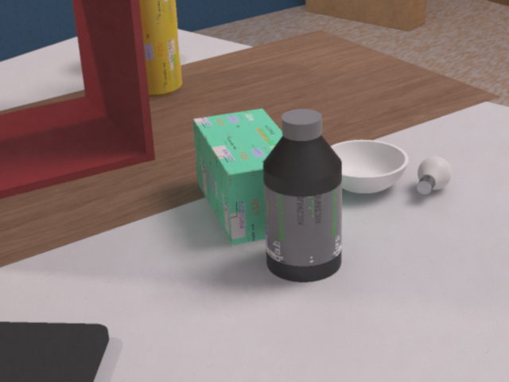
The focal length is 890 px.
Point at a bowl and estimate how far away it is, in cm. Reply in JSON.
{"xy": [370, 164], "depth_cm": 85.1}
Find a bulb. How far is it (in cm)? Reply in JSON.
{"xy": [433, 174], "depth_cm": 79.5}
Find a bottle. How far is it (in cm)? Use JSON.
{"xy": [303, 201], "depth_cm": 65.6}
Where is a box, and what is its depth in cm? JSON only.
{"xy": [235, 169], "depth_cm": 71.9}
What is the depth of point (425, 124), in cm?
95.1
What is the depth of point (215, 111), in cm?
100.4
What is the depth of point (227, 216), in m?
0.74
